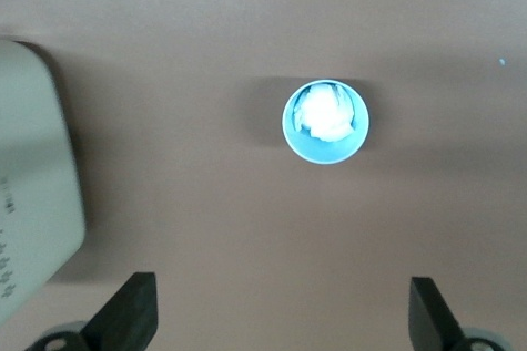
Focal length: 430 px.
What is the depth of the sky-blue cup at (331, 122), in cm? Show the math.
True size ~ 8.1 cm
Edge pixels: (282, 122), (368, 122)
Apparent size = 368 - 282 = 86 px
Depth = focal length * true size / apparent size = 430 * 8.1 / 86 = 40.5 cm
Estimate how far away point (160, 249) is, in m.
0.511
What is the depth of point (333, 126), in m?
0.428
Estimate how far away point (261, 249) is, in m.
0.511
